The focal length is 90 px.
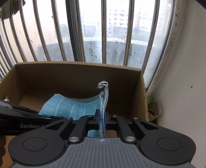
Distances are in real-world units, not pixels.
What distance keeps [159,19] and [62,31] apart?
504mm

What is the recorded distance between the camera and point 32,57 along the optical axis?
0.534m

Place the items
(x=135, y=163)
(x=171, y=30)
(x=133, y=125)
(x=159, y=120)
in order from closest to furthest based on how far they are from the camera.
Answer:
(x=135, y=163)
(x=133, y=125)
(x=171, y=30)
(x=159, y=120)

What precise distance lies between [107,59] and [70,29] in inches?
10.67

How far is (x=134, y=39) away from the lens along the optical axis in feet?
1.350

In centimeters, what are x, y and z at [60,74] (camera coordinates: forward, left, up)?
(20.8, 9.6, 3.3)

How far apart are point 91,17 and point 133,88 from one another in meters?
0.379

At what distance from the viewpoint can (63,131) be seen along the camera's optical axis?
0.065 metres

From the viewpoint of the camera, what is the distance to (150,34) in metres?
0.371

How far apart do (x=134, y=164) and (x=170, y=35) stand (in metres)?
0.545

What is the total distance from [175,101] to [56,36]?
787mm

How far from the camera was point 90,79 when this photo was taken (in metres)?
0.206

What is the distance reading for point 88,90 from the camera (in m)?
0.235

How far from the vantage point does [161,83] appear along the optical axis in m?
0.617

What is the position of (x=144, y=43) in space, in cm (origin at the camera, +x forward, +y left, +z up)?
(42.1, -22.0, 22.9)

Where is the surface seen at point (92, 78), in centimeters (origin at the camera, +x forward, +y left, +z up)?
(20.2, 2.0, 2.1)

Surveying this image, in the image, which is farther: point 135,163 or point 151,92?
point 151,92

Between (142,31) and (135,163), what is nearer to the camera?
(135,163)

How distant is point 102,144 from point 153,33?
0.494 meters

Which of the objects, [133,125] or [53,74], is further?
[53,74]

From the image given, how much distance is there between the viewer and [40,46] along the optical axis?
0.470 meters

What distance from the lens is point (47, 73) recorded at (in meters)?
0.215

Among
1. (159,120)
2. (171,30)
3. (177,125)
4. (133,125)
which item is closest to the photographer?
(133,125)
